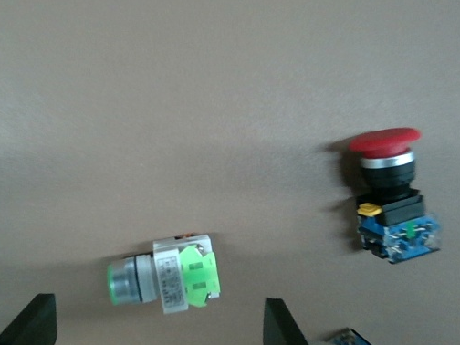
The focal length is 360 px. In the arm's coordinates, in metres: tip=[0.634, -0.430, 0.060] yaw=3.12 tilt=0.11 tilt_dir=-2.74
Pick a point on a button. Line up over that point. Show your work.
Button: pixel (162, 277)
Going straight down, the gripper lands at: (158, 293)
Gap right in the image ≈ 0.002 m
Gap up in the image ≈ 0.009 m
Image right, in the arm's axes = (cos(yaw), sin(yaw)) = (cos(3.12), sin(3.12)) = (-1.000, 0.022)
Image up, in the arm's axes = (-sin(yaw), cos(yaw)) = (-0.022, -1.000)
Move = gap right × image right + gap up × image up = 0.002 × (-1.000, 0.022) + 0.009 × (-0.022, -1.000) = (-0.002, -0.009) m
Goal = tip + move = (0.634, -0.430) + (-0.002, -0.009) = (0.632, -0.439) m
Distance to move = √((-0.002)² + (-0.009)²) = 0.009 m
Lined up before the move (within 0.02 m)? 0.009 < 0.02, so yes
